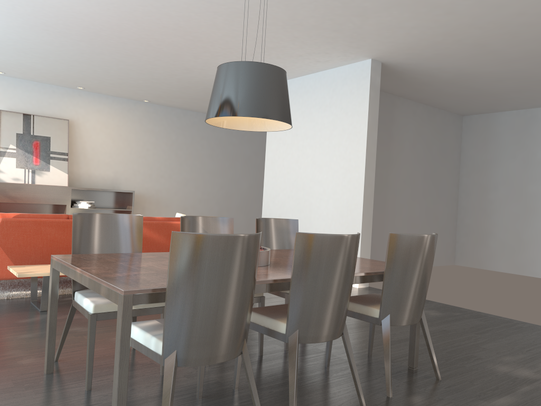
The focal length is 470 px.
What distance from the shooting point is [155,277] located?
7.52 feet

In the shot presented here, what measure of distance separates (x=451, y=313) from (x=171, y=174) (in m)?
7.40

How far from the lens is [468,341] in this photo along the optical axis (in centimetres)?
406

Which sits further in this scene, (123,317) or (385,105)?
(385,105)

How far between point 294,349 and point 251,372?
292mm

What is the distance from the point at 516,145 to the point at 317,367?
25.0ft

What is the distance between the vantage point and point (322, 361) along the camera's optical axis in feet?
10.9

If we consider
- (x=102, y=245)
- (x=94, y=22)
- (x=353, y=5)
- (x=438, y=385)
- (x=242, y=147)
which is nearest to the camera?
(x=438, y=385)

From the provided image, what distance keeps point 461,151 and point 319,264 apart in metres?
8.51

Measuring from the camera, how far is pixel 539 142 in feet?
28.5

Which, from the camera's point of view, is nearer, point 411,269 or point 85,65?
point 411,269

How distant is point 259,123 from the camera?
10.8 ft

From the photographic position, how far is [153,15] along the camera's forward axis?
17.5 feet

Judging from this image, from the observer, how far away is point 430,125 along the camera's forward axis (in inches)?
361

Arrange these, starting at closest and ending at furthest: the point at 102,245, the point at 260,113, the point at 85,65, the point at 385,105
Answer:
the point at 260,113 → the point at 102,245 → the point at 85,65 → the point at 385,105

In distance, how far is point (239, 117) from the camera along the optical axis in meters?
3.29

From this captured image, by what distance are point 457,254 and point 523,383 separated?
23.2 ft

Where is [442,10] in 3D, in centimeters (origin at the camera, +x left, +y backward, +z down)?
(-174, -474, -191)

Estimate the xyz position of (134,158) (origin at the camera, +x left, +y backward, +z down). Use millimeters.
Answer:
(2996, -10318, -893)

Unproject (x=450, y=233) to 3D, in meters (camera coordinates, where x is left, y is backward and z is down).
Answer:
(-3.76, -9.76, 0.72)

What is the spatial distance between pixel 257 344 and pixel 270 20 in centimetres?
355

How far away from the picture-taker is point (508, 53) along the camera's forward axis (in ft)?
19.3

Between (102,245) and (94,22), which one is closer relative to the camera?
(102,245)
